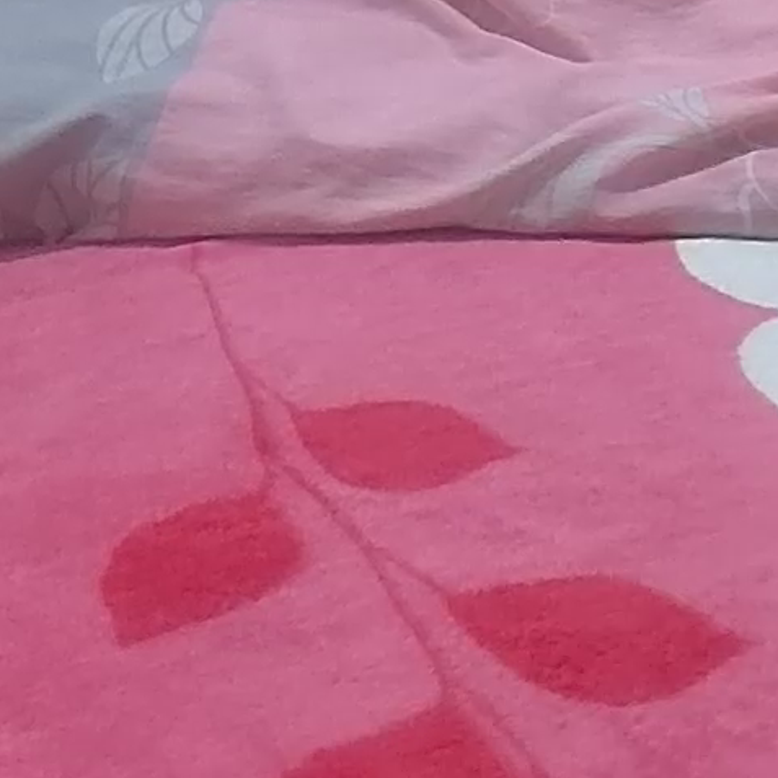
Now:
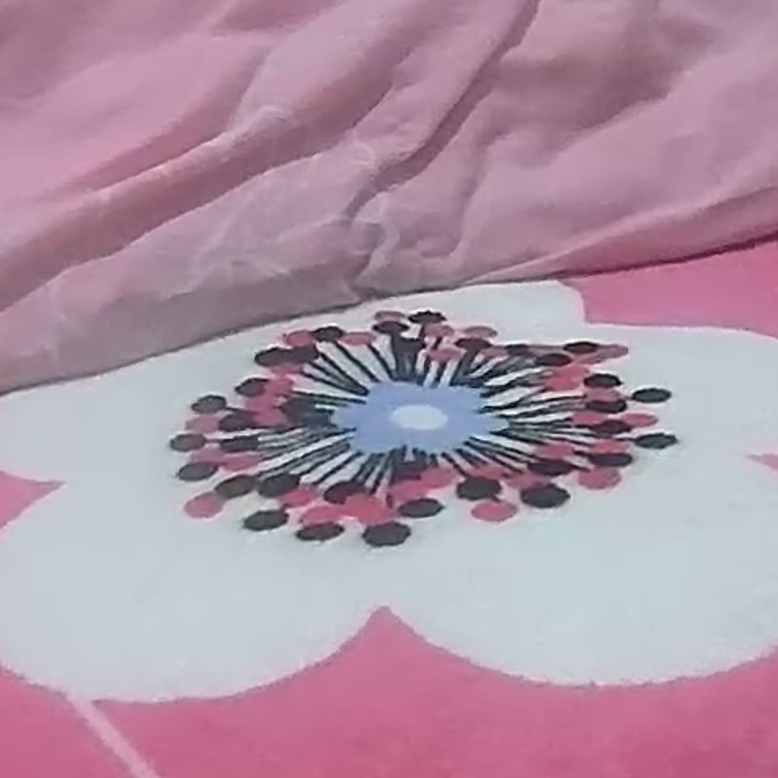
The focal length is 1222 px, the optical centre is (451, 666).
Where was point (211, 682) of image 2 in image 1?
out of view
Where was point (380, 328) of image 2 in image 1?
out of view
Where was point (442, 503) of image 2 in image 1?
out of view
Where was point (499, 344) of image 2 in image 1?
out of view
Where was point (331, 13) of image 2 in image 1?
out of view
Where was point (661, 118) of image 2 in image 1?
out of view
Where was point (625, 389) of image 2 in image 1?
out of view
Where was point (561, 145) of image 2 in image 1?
out of view
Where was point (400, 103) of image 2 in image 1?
out of view
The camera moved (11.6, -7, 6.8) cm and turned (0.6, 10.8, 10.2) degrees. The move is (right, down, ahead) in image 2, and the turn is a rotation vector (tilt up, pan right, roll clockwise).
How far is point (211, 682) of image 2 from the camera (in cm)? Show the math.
Match in image 1: out of view, so can't triangulate
Depth by eye ≈ 23.5 cm
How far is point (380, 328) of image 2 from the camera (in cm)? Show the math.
Match in image 1: out of view, so can't triangulate
Depth by eye ≈ 36.7 cm
